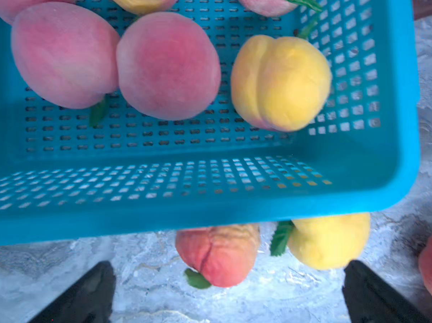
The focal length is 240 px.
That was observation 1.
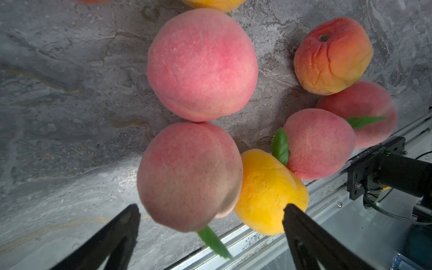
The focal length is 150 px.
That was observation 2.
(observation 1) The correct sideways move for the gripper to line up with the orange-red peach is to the left.
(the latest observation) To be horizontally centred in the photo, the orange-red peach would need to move left.
